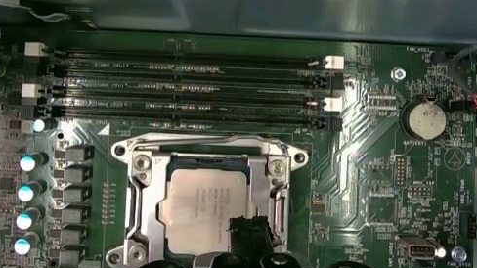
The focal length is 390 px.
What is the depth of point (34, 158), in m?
0.195
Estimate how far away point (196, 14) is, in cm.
16.9
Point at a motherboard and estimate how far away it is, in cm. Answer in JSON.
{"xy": [83, 157], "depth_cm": 19.6}
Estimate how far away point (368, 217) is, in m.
0.205
